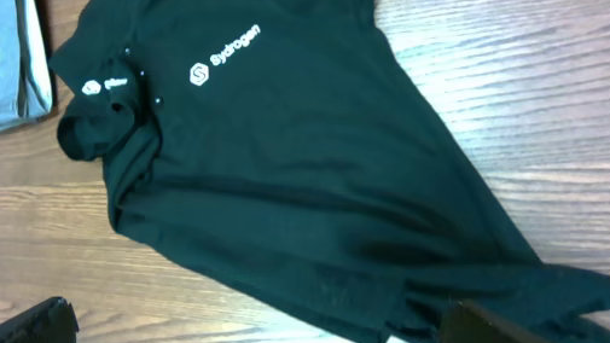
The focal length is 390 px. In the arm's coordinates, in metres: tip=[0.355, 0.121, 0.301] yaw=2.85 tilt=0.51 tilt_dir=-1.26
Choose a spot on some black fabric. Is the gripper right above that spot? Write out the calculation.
Black fabric: pixel (291, 176)
Where the gripper would land: (353, 206)
Offset right in the image ~ -0.062 m
Offset up in the image ~ 0.029 m
Image right, in the arm's axes = (cos(yaw), sin(yaw)) = (cos(2.85), sin(2.85)) = (-0.958, 0.287)
Image up, in the arm's axes = (-sin(yaw), cos(yaw)) = (-0.287, -0.958)
Move = offset right * image right + offset up * image up = -0.062 * (-0.958, 0.287) + 0.029 * (-0.287, -0.958) = (0.051, -0.046) m
Goal = tip + move = (0.355, 0.121) + (0.051, -0.046) = (0.406, 0.075) m
Length of the move = sqrt(0.051**2 + (-0.046)**2) = 0.069 m
Lined up (within 0.02 m)? 0.069 >= 0.02, so no
